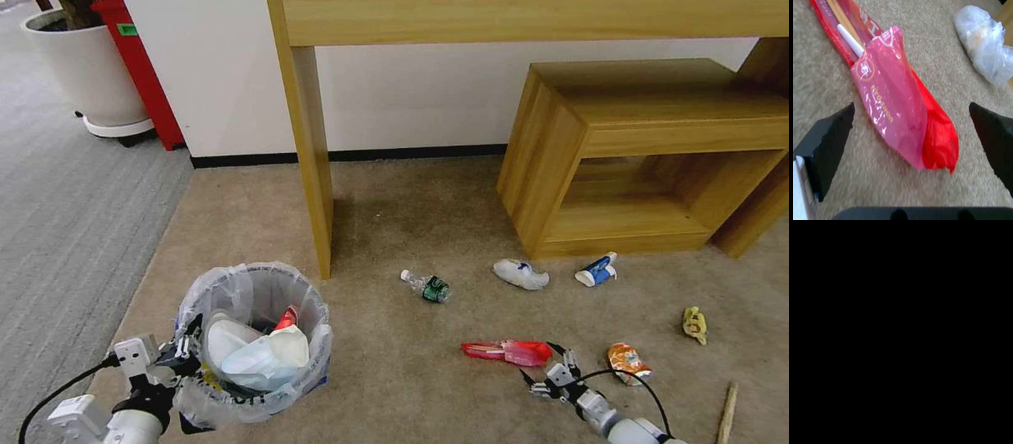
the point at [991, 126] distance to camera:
3.9 inches
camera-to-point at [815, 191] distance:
3.0 inches
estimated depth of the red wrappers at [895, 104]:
5.8 inches
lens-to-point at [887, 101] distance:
5.9 inches
